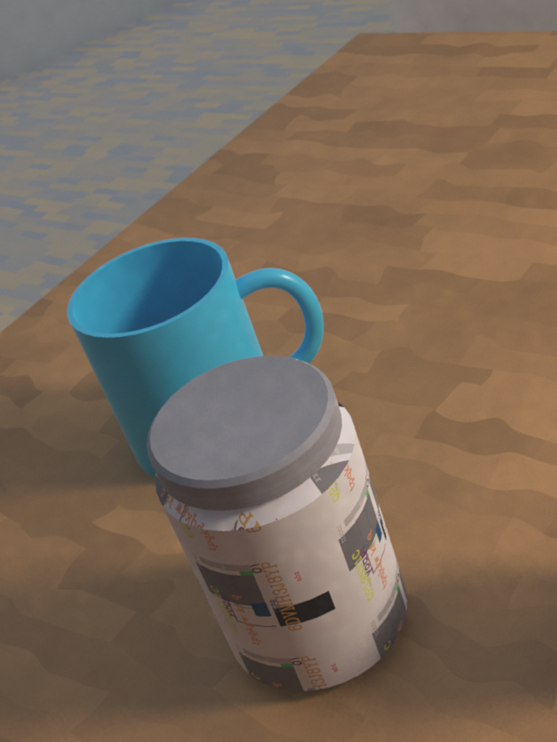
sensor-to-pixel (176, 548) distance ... 0.529 m
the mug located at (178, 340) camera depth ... 0.514 m
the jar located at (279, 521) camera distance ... 0.379 m
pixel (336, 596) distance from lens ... 0.408 m
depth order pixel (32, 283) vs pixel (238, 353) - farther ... Pixel (32, 283)
